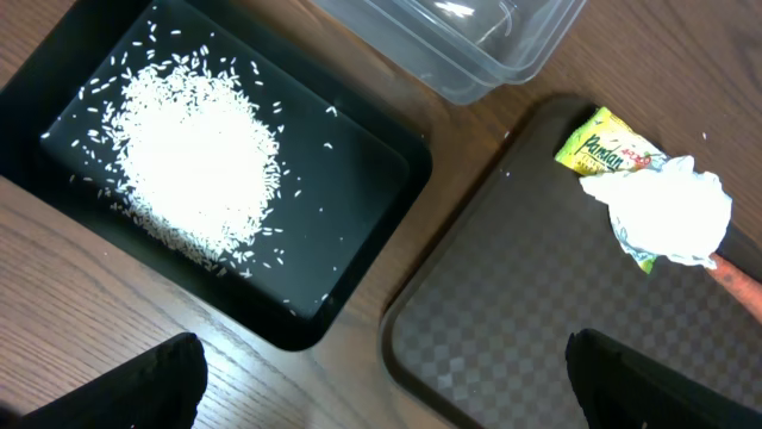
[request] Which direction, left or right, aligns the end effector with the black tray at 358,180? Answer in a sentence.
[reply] For the black tray at 358,180, it's left.
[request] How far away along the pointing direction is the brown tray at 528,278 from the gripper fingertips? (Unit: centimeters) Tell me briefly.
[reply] About 21.0 centimetres, forward only.
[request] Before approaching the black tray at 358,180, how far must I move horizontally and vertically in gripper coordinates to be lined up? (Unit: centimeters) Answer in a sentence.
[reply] You'd move 2.1 centimetres left and 4.4 centimetres down.
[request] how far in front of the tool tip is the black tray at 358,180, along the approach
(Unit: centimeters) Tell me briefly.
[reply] 23.4 centimetres from the fingertips.
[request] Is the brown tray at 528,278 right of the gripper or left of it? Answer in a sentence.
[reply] Pretty sure it's right.
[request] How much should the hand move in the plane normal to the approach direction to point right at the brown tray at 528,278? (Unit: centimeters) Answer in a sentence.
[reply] It's 12.7 centimetres right and 12.7 centimetres down.
